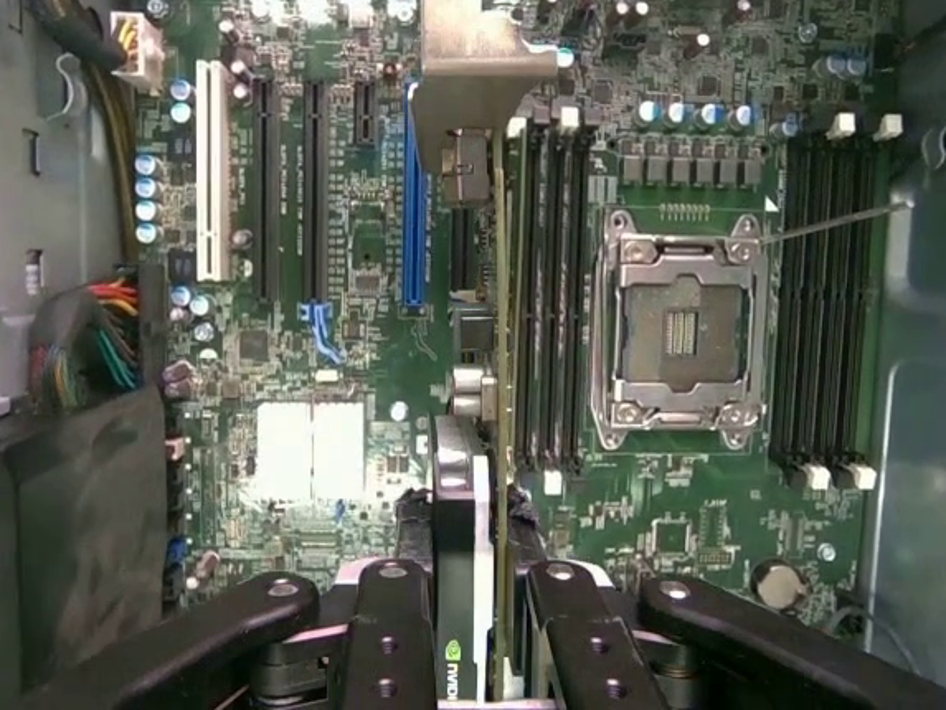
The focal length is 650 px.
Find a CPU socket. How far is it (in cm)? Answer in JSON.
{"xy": [677, 301], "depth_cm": 27.8}
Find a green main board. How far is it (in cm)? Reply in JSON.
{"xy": [671, 502], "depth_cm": 28.9}
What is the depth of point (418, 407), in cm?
28.0
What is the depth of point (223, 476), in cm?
27.9
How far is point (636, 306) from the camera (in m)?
0.28
